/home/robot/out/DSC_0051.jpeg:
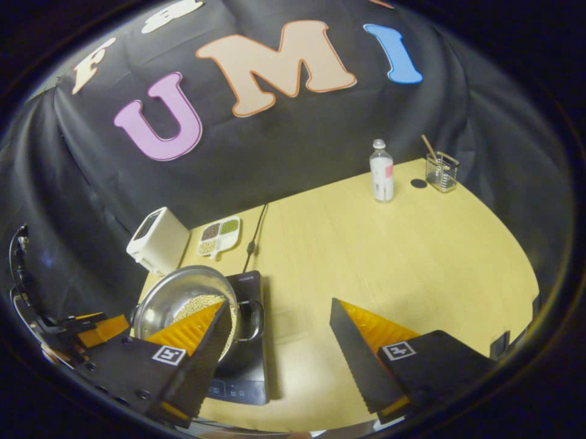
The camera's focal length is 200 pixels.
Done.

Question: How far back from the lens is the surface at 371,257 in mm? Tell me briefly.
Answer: 342 millimeters or so.

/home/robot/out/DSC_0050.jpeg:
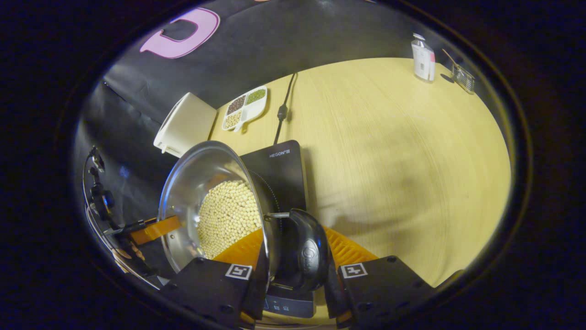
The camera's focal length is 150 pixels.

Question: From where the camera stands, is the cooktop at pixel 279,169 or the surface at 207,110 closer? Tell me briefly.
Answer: The cooktop at pixel 279,169 sits closer.

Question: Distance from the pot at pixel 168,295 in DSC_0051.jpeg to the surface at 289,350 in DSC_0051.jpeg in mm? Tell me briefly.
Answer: Straight line: 293 millimeters.

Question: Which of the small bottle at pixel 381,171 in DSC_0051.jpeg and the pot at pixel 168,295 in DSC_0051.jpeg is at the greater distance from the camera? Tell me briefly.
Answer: The small bottle is the farther one.

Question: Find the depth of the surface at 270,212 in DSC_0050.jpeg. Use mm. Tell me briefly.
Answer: 132 millimeters from the camera.

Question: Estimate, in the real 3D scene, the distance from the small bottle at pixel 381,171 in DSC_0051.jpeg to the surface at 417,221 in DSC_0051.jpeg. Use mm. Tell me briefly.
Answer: ~159 millimeters

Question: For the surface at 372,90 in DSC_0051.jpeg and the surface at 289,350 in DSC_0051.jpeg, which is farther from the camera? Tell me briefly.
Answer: The surface at 372,90 in DSC_0051.jpeg, I'd say.

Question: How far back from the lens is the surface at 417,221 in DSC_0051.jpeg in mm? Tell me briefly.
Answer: Somewhere near 389 millimeters.

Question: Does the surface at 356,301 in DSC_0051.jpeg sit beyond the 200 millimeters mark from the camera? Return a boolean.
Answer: true

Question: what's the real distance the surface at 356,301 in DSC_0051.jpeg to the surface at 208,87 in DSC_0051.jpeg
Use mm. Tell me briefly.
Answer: About 637 millimeters, straight-line.

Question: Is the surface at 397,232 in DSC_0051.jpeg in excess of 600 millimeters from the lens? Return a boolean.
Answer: false

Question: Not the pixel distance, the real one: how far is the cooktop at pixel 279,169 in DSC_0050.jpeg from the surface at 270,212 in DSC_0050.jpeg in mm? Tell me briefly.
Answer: Estimated: 82 millimeters.

